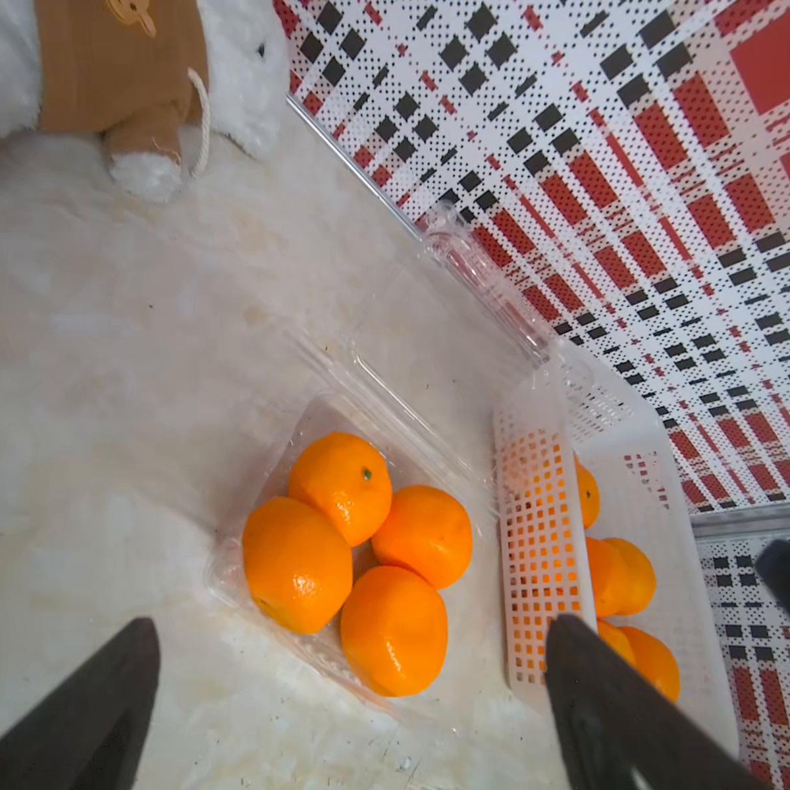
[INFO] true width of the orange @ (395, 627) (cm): 7.5
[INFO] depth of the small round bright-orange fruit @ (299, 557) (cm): 24.9
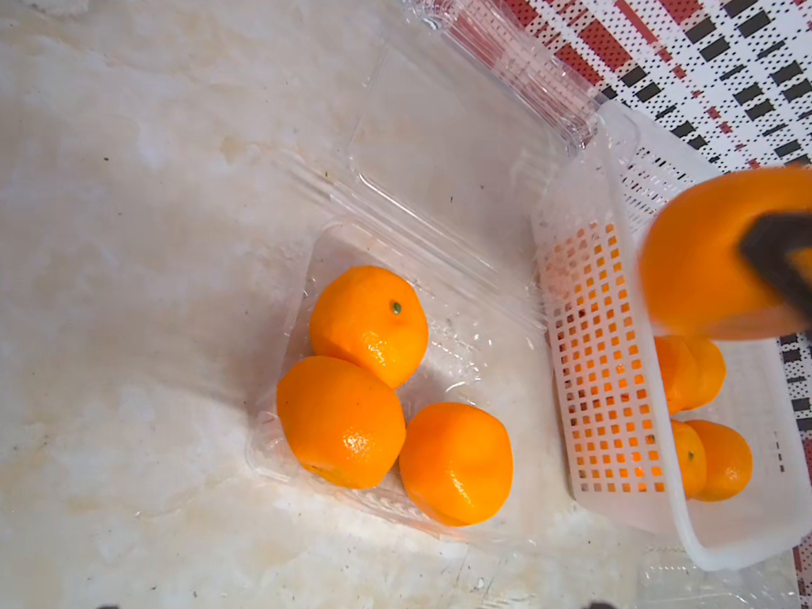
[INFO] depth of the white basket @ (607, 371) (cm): 36.8
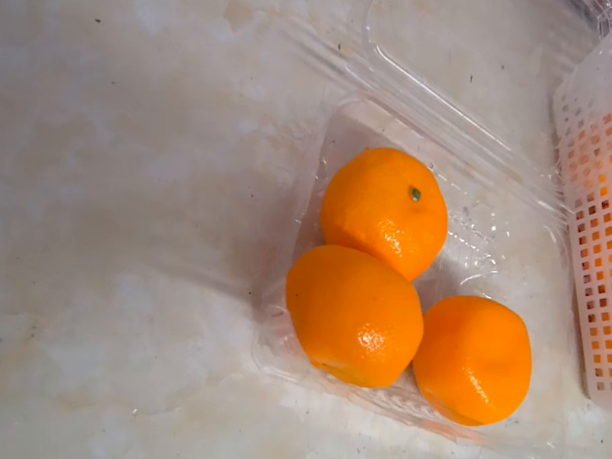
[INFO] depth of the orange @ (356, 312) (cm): 21.8
